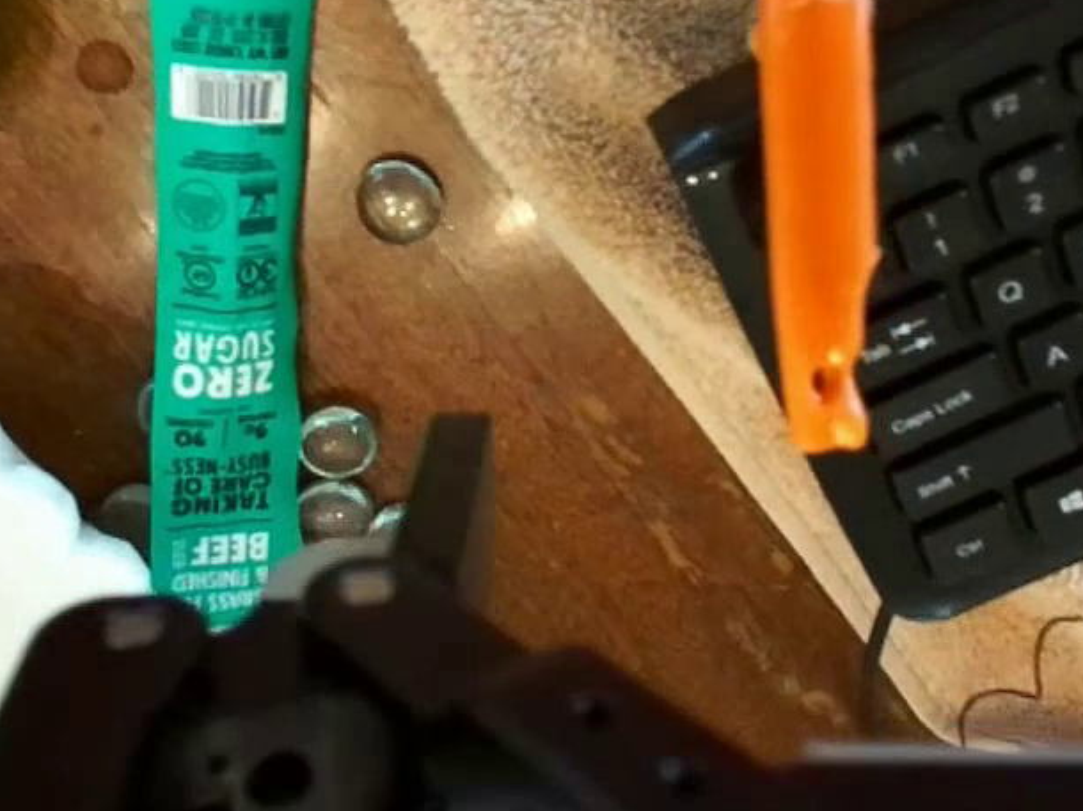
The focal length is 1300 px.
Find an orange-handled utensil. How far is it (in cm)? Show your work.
Pixel: (814, 11)
Edges: (761, 67), (873, 62)
Size in the image = √((873 − 761)² + (67 − 62)²) = 112 px
True size ≈ 1.7 cm
Distance = focal length × true size / size in the image = 1300 × 1.7 / 112 = 19.7 cm
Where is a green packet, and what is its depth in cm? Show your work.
Pixel: (229, 11)
Edges: (157, 295), (295, 295)
Size in the image = 295 − 157 = 138 px
True size ≈ 2.9 cm
Distance = focal length × true size / size in the image = 1300 × 2.9 / 138 = 27.3 cm
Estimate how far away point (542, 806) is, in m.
0.09
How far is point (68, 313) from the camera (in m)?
0.30
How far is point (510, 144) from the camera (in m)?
0.26
